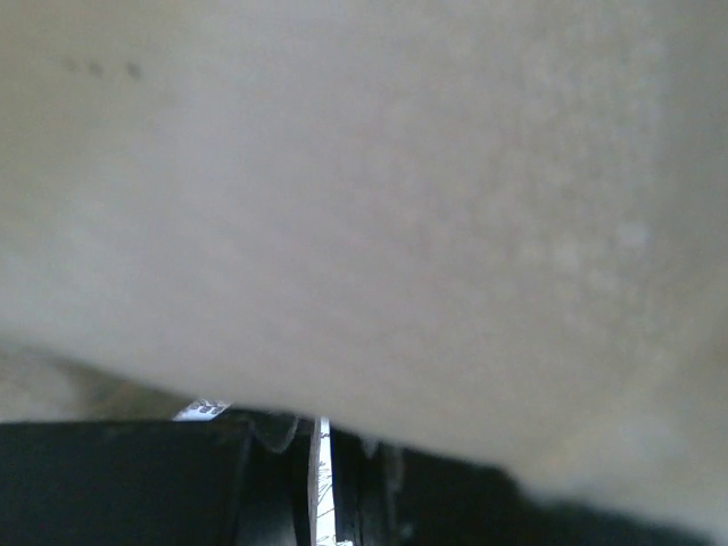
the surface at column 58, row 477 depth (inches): 1.2
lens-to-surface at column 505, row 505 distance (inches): 1.2
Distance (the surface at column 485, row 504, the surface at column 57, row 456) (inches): 1.1
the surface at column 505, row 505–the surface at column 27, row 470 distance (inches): 1.2
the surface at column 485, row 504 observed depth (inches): 1.2
